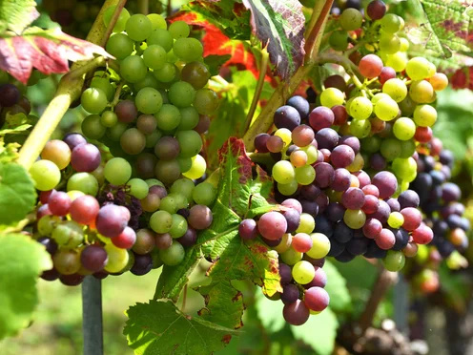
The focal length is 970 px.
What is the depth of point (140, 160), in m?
0.515
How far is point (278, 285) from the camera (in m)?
0.514
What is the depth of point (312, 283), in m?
0.535
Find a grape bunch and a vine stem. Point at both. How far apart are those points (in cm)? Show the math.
Grape bunch: at (112, 214), depth ≈ 46.4 cm
Vine stem: at (258, 88), depth ≈ 60.6 cm
Difference across the image ≈ 9.8 cm
Depth difference = 60.6 − 46.4 = 14.2 cm
Distance = √(difference across the image² + depth difference²) = √(9.8² + 14.2²) = 17.3 cm
